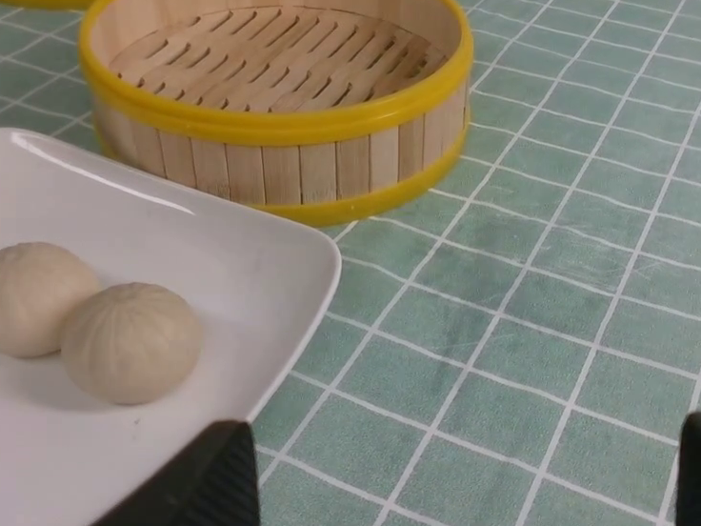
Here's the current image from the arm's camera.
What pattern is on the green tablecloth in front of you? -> white grid lines
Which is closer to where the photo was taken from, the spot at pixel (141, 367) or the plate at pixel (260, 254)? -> spot at pixel (141, 367)
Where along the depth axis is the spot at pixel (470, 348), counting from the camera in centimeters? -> 39.5
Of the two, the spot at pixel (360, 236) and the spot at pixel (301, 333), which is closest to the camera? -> spot at pixel (301, 333)
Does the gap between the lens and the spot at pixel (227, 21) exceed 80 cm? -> no
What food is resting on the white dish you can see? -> Buns
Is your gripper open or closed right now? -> My gripper is open.
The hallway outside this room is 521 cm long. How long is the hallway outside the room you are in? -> The hallway is 521 cm long.
